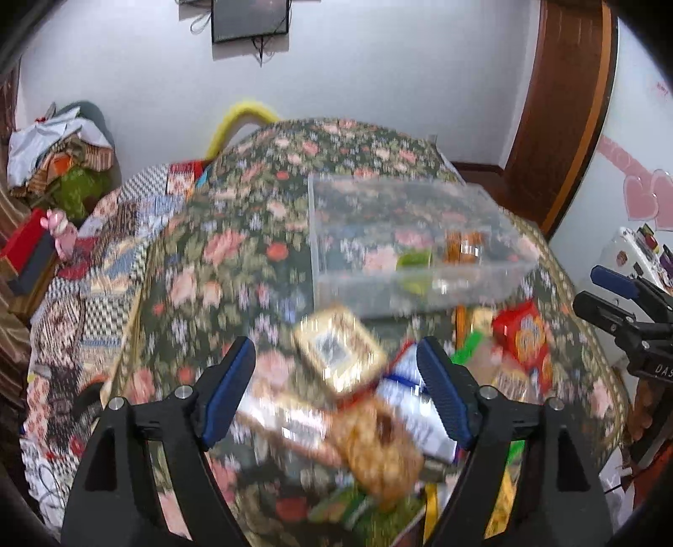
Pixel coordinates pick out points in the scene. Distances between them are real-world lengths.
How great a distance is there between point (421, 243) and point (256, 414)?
11.02 inches

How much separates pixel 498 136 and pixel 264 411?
7.970 feet

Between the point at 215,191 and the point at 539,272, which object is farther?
the point at 215,191

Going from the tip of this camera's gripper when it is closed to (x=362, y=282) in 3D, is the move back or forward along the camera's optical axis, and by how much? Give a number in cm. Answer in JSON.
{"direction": "forward", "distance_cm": 7.5}

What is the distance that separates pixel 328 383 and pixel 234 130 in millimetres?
1478

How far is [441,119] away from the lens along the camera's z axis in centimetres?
148.8

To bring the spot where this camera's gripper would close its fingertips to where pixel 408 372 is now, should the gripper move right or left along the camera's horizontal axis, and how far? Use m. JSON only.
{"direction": "right", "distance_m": 0.056}

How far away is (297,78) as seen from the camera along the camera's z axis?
1.105m

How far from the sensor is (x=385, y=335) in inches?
9.64

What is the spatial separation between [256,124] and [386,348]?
1.440 m

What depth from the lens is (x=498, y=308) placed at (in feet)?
0.894

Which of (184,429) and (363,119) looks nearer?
(184,429)

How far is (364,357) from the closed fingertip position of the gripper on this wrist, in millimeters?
76

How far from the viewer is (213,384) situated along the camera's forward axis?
7.1 centimetres

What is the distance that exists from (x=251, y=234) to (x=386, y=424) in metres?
0.271

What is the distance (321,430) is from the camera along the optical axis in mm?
166

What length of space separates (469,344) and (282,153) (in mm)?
525

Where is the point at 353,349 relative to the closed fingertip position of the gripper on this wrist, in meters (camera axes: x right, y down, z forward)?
(0.014, 0.027, 0.070)

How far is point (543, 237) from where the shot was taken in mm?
358

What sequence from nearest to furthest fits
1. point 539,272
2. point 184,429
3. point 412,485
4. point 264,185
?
1. point 184,429
2. point 412,485
3. point 539,272
4. point 264,185

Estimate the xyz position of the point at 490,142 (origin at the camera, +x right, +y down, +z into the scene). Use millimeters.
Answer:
(1300, -1098, 1711)

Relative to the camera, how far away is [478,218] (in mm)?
324

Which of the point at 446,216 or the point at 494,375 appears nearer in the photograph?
the point at 494,375

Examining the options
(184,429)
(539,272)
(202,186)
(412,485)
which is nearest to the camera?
(184,429)

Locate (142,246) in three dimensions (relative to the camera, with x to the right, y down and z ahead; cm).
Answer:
(-49.8, -6.5, 52.5)

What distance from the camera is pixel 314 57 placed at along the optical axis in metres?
1.029

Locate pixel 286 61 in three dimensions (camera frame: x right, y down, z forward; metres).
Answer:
(-0.269, -1.109, 1.011)
